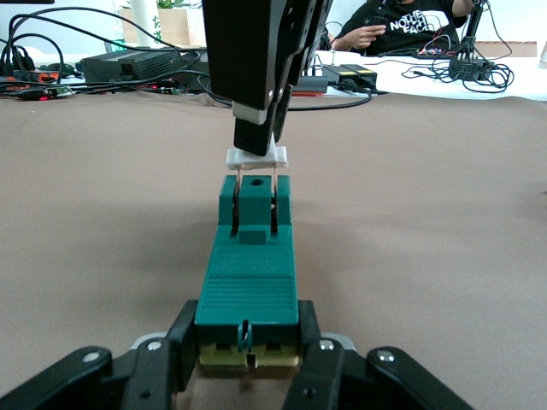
**Estimate the distance from the camera to pixel (120, 163).**
0.340 m

**Give me the depth of the dark-green load switch at (249, 272).**
0.158 m

**Check if pixel (211, 338) is closer to camera than pixel (39, 179). True or false?**
True

**Not the pixel distance, the real one: how far is pixel (448, 307) from the dark-green load switch at (249, 272)?**
0.110 m

